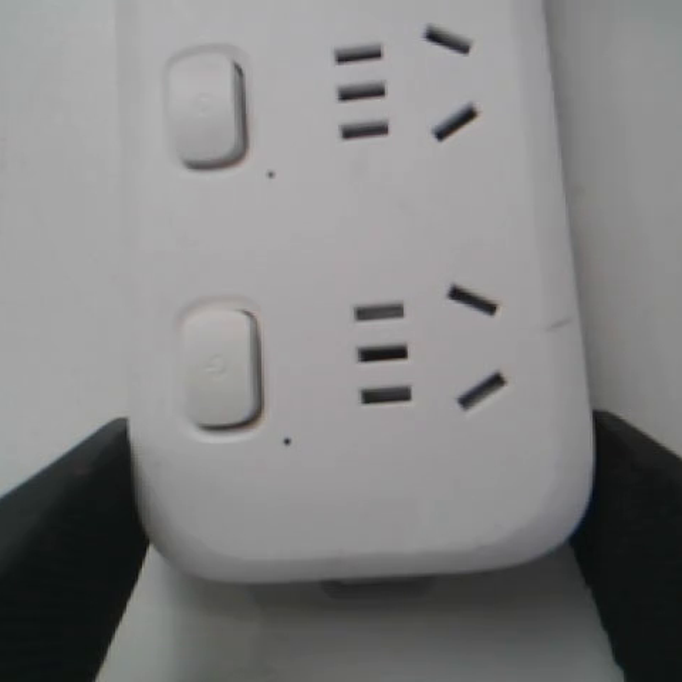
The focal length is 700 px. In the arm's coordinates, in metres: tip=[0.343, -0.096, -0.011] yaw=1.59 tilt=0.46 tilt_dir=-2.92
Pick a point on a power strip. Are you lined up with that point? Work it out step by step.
Power strip: at (360, 401)
Where the gripper would land: (365, 495)
Offset right in the image ~ 0.001 m
Offset up in the image ~ 0.017 m
Image right, in the arm's axes = (cos(yaw), sin(yaw)) = (cos(1.59), sin(1.59)) = (-0.019, 1.000)
Image up, in the arm's axes = (-sin(yaw), cos(yaw)) = (-1.000, -0.019)
Move = offset right * image right + offset up * image up = 0.001 * (-0.019, 1.000) + 0.017 * (-1.000, -0.019) = (-0.017, 0.001) m
Goal = tip + move = (0.343, -0.096) + (-0.017, 0.001) = (0.326, -0.095) m
Distance to move = sqrt((-0.017)**2 + 0.001**2) = 0.017 m
Lined up (within 0.02 m)? 0.017 < 0.02, so yes
